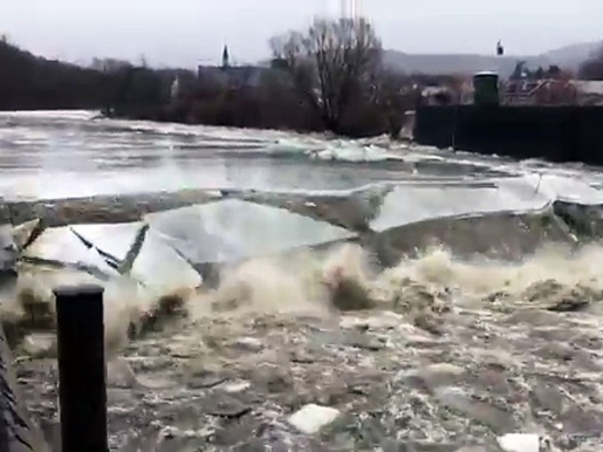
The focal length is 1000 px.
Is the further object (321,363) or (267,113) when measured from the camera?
(267,113)

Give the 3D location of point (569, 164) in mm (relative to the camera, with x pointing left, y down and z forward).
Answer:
(-3634, -833, 13607)

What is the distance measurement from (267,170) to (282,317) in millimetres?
7740

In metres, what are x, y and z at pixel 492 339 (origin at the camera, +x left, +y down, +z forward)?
(-1.02, 0.60, 5.35)

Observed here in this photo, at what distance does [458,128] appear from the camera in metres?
16.9

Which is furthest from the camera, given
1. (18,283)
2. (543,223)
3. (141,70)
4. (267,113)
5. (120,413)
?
(141,70)

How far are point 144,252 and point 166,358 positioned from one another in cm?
209

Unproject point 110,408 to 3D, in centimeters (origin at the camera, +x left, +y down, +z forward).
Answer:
(81, 77, 422)

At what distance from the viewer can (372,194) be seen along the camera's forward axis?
9.46 meters

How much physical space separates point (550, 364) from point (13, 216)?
16.3 ft

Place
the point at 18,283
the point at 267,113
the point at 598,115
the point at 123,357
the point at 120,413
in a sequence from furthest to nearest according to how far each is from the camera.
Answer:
the point at 267,113
the point at 598,115
the point at 18,283
the point at 123,357
the point at 120,413

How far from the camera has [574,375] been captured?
188 inches

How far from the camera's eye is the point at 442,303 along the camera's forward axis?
238 inches

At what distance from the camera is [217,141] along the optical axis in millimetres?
22414

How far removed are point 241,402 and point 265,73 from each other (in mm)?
34228

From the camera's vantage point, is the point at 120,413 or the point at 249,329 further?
the point at 249,329

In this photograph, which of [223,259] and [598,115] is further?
[598,115]

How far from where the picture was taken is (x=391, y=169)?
1331 centimetres

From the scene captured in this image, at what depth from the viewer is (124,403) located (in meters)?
4.27

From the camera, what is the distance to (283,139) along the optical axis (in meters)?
23.2

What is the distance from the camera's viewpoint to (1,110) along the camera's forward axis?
145 ft

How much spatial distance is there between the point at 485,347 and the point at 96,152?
13.1 metres

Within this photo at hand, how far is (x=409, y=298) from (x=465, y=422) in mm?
2079
